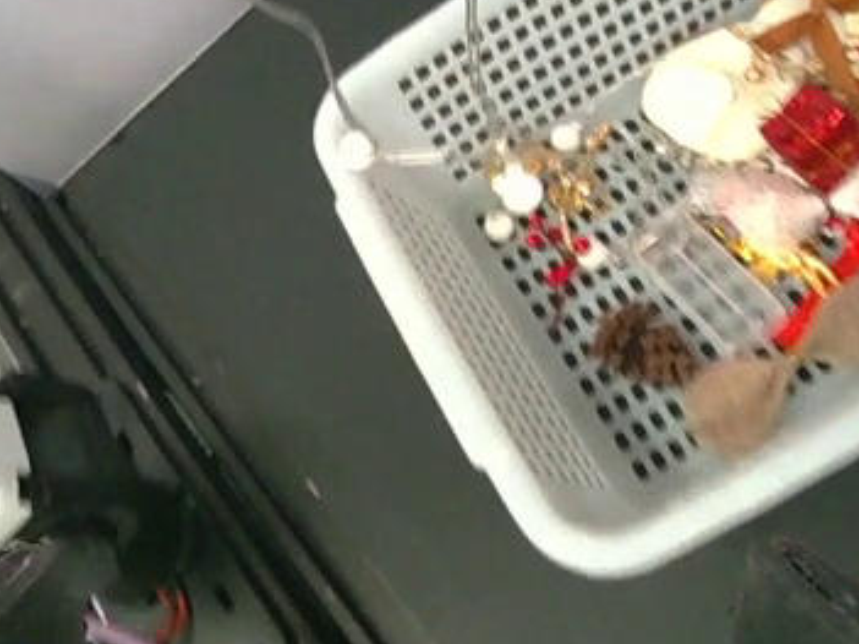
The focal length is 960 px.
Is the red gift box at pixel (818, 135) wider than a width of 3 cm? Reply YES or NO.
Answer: YES
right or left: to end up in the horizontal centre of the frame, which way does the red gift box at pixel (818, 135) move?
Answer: left
